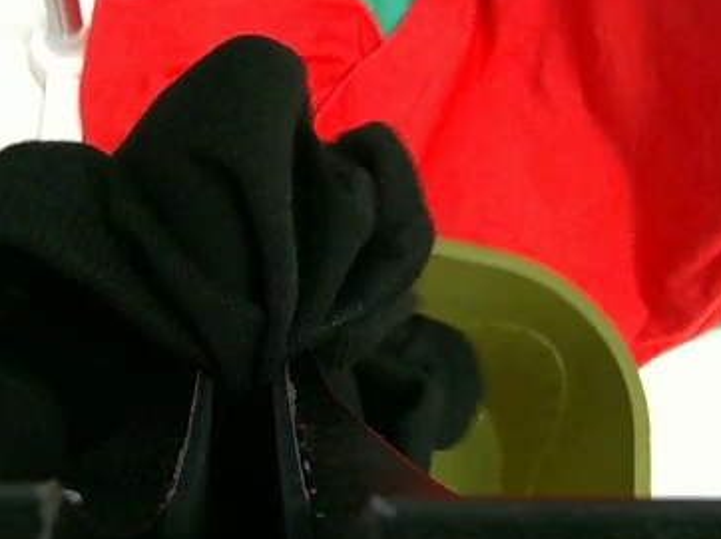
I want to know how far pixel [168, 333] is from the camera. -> 10.6 centimeters
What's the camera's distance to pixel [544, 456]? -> 44.2 centimeters
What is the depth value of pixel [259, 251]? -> 11.1 centimeters
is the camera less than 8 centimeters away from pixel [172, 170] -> no
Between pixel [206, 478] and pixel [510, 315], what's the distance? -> 34.5 centimeters
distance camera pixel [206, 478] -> 8.4 centimeters
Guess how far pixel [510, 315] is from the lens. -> 41.6 centimeters
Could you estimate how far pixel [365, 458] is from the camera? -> 8.7 centimeters
